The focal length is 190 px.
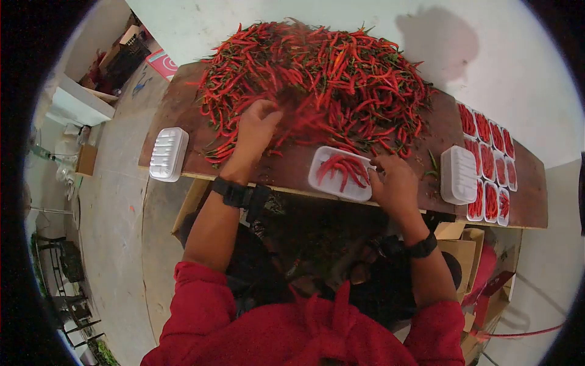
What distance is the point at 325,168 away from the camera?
0.382 meters

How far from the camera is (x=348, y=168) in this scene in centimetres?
38.1

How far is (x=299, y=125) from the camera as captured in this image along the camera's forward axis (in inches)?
15.43

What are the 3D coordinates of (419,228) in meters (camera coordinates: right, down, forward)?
(0.175, 0.056, 0.257)

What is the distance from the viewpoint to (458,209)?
1.266 ft

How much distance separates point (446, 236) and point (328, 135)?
19.95 inches

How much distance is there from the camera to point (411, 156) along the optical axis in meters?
0.394

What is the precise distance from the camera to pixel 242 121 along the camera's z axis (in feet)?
0.912

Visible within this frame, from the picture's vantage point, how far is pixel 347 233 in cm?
69.7

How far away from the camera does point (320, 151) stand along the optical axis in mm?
384

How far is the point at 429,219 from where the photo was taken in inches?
17.94

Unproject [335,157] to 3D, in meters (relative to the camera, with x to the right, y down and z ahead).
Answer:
(0.056, -0.076, 0.386)

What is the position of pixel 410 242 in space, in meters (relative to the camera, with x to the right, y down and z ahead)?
(0.165, 0.079, 0.265)
